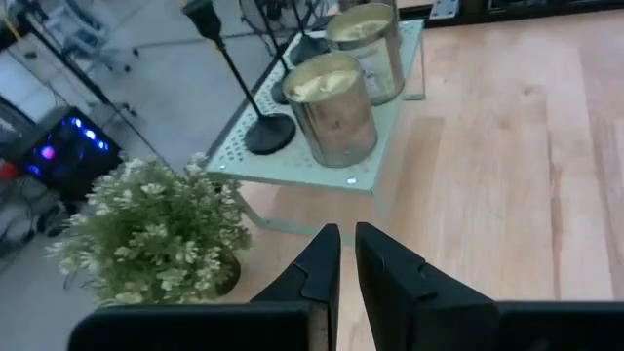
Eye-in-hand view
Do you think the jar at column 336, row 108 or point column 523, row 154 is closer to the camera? the jar at column 336, row 108
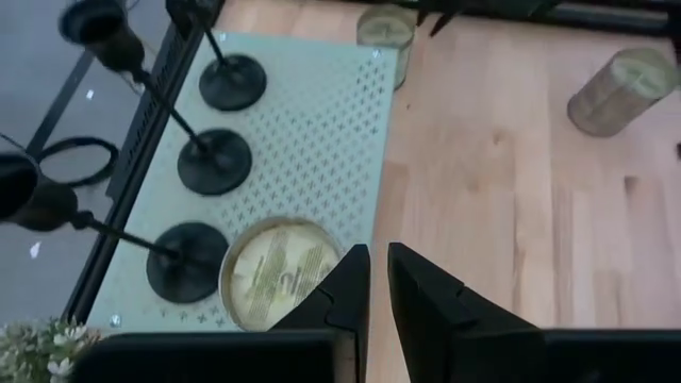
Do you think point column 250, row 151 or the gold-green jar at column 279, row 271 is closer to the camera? the gold-green jar at column 279, row 271
